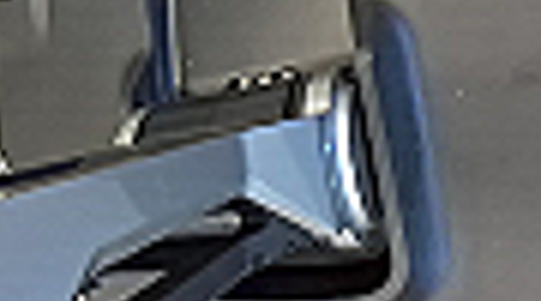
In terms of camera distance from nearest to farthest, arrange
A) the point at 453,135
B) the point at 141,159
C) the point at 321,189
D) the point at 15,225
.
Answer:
the point at 15,225 < the point at 141,159 < the point at 321,189 < the point at 453,135

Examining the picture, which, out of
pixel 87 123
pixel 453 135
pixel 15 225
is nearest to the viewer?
pixel 15 225

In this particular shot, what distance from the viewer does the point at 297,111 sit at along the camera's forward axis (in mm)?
338

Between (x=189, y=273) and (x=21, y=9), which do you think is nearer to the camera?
(x=189, y=273)

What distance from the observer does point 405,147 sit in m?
0.374

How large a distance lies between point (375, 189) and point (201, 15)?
24.3 cm

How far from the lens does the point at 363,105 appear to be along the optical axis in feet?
1.193

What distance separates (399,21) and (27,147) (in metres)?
0.403

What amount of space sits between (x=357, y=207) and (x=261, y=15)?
0.219 meters

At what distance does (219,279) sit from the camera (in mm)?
256

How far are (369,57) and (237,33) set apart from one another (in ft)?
0.537

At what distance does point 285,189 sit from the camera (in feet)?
0.942

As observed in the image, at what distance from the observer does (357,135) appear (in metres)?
0.356

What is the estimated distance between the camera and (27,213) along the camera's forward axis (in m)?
0.147

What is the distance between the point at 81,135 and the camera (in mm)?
529

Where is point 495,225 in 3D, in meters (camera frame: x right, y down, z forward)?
(0.148, 0.049, 0.373)

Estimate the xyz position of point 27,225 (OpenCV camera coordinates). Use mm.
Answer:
(-67, 21, 146)

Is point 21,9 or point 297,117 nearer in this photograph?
point 297,117

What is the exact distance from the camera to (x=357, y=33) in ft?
1.368

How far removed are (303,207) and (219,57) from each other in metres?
0.236

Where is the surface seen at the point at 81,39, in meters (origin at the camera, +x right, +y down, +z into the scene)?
(-0.188, -0.111, 0.523)

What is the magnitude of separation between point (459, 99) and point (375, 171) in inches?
3.06

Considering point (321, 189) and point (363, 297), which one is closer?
point (321, 189)
